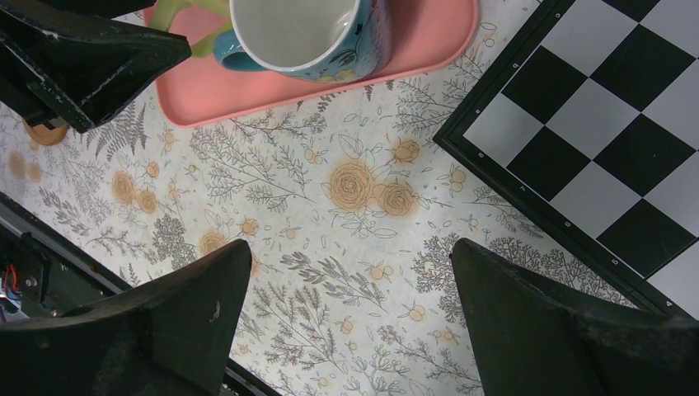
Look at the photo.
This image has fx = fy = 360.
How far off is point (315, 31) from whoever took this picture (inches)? 10.6 inches
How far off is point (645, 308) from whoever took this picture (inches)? 8.6 inches
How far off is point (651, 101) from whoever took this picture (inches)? 8.0 inches
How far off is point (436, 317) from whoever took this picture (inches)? 11.5 inches
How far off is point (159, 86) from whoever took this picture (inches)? 14.1 inches
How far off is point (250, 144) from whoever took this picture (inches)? 13.3 inches
